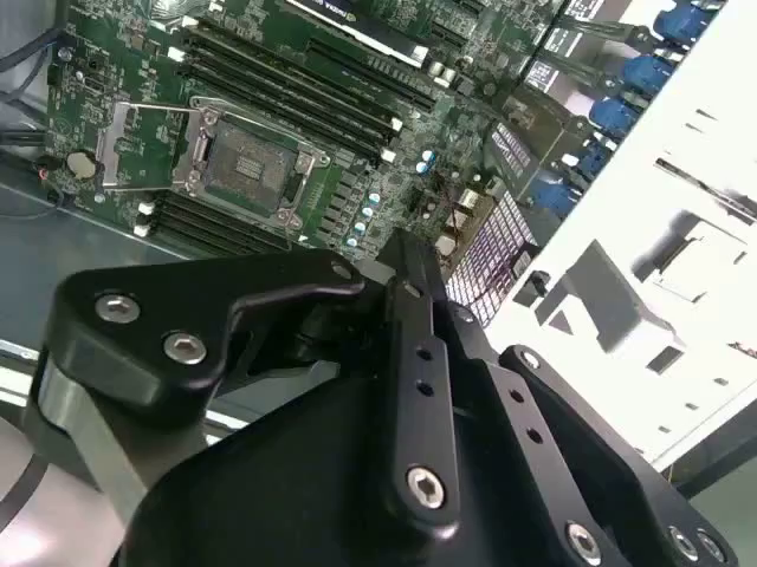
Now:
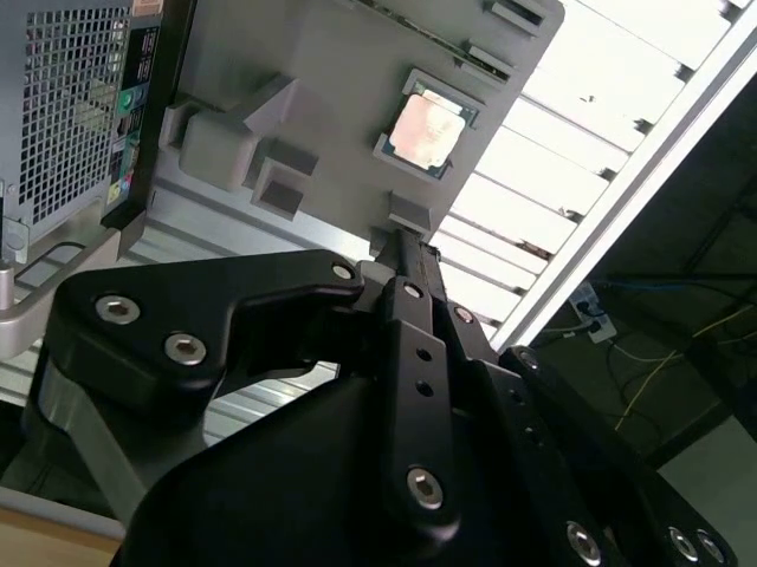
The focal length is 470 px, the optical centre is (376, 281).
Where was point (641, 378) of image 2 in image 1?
hidden
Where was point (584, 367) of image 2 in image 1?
hidden
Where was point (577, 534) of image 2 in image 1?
on the gripper
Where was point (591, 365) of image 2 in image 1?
hidden
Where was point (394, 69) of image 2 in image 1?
[674, 217]
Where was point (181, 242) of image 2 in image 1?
hidden
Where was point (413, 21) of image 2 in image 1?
[703, 183]
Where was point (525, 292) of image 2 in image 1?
[729, 383]
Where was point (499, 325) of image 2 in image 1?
[698, 409]
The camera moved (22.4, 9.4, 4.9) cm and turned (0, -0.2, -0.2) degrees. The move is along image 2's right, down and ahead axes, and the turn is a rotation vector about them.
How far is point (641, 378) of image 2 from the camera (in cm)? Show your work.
Match in image 1: hidden, so can't triangulate
Depth by eye: about 149.4 cm
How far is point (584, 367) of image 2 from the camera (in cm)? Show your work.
Match in image 1: hidden, so can't triangulate
Depth by eye: about 147.6 cm
